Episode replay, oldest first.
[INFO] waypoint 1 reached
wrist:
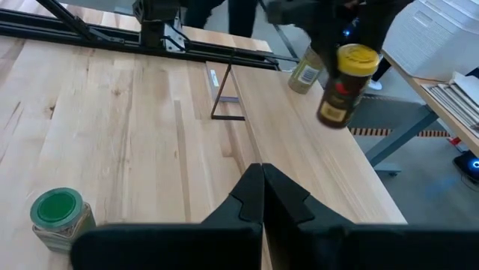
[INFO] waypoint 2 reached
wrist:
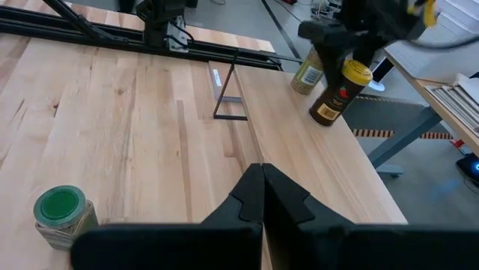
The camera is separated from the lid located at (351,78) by 0.36 m.
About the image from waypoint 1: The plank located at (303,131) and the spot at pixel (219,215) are 0.36 m apart.
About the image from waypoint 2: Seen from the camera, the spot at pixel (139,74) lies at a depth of 0.58 m.
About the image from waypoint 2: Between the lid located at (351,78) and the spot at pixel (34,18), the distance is 0.70 m.
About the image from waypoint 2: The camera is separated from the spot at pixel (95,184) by 0.39 m.
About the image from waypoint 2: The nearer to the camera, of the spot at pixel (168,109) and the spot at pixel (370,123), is the spot at pixel (168,109).
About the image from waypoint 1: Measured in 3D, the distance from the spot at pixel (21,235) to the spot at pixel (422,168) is 2.60 m.
